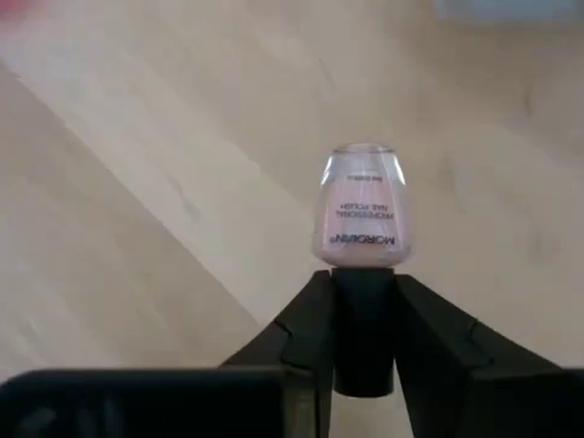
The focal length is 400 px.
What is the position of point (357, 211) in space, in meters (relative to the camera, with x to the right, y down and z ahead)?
(0.017, -0.002, 0.098)

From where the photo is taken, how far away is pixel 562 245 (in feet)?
0.52

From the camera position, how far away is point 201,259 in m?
0.17

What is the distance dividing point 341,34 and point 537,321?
0.17 meters

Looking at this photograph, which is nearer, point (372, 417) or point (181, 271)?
point (372, 417)

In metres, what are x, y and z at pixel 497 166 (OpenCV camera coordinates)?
(0.094, -0.024, 0.172)

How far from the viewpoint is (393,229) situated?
0.10 meters

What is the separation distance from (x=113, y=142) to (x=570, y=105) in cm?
22.1

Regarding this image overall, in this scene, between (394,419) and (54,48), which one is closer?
(394,419)

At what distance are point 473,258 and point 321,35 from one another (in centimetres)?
13.7

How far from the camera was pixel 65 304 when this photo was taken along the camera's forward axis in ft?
0.55

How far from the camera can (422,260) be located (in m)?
0.16

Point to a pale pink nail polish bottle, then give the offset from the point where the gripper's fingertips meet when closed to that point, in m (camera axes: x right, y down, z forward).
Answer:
(363, 222), offset (-0.001, -0.019, -0.011)

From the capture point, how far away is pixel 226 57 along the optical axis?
206 millimetres

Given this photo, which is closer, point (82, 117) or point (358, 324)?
point (358, 324)

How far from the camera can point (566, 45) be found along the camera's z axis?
0.631 feet

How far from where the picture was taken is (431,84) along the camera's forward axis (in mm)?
191

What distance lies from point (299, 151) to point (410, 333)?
11.9 centimetres
